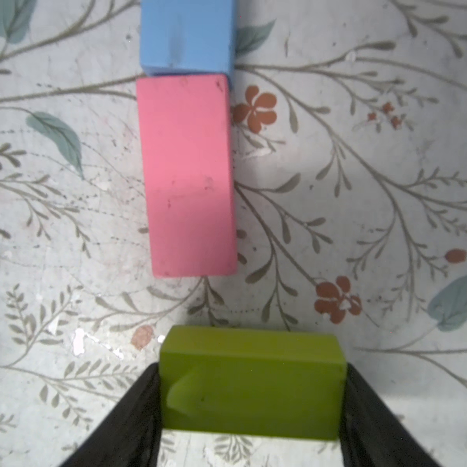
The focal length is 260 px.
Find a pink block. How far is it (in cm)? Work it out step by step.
Position in the image: (188, 173)
Edges: (144, 178), (231, 173)
Apparent size = √((231 - 144)² + (178 - 173)²) = 87 px
Physical size ≈ 2.9 cm
Depth = focal length · physical size / apparent size = 260 · 2.9 / 87 = 8.7 cm
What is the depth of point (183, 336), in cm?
9.1
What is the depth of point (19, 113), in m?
0.096
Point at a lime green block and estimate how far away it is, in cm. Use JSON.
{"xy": [250, 383], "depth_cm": 8.4}
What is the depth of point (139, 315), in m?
0.106
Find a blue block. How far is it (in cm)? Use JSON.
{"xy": [185, 36], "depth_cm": 8.1}
